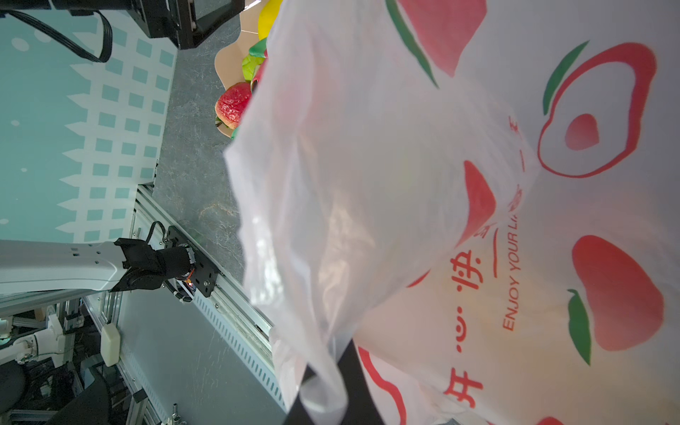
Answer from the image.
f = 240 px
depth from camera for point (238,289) About 47.5cm.
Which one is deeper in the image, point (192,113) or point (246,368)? Point (192,113).
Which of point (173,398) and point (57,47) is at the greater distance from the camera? Point (173,398).
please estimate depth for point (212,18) About 25.0cm.
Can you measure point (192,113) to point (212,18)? About 35.2cm.
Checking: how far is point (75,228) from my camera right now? About 61.3cm.
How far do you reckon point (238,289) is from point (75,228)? About 50.6cm.
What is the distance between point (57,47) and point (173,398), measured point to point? About 79.0cm.
